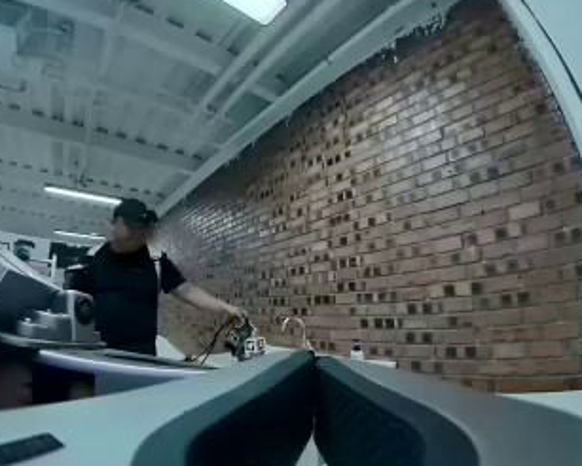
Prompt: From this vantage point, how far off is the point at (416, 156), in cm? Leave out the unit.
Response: 121.6

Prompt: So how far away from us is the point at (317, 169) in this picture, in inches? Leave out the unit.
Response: 68.5

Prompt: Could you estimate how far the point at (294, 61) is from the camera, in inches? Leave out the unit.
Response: 84.5

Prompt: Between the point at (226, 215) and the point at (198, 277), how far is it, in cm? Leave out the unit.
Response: 77.7

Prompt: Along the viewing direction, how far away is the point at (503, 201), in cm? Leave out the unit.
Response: 89.5

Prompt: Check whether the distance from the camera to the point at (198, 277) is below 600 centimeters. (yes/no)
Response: yes

